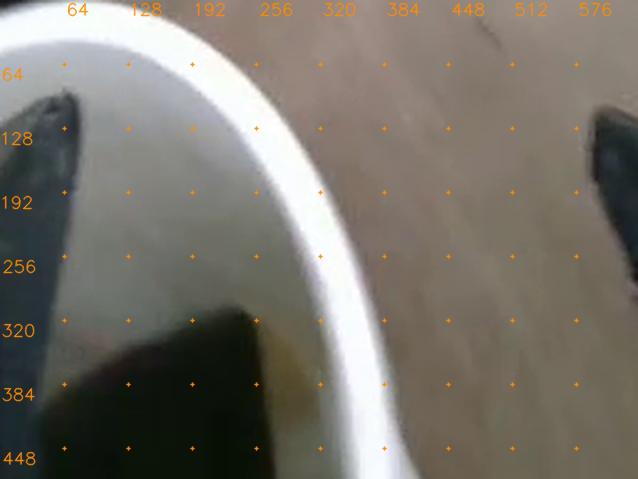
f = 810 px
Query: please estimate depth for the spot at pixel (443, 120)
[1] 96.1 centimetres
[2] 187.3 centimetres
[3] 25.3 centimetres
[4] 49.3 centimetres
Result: 4
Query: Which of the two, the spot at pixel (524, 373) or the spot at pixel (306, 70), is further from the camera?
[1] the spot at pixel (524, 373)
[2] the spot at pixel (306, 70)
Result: 2
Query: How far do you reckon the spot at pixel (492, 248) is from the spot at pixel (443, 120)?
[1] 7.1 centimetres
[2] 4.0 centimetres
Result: 1
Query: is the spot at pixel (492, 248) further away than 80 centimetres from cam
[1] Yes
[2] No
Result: 2
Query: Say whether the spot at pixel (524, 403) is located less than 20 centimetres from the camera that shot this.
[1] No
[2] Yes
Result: 1
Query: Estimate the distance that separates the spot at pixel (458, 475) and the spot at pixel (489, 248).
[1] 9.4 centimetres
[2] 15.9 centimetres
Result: 1
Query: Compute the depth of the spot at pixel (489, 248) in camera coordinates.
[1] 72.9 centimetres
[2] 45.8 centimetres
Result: 2
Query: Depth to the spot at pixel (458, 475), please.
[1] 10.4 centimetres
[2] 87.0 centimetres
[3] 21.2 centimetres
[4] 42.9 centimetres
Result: 4
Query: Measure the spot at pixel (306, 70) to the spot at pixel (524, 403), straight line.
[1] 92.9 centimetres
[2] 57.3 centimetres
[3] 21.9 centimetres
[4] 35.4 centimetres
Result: 3
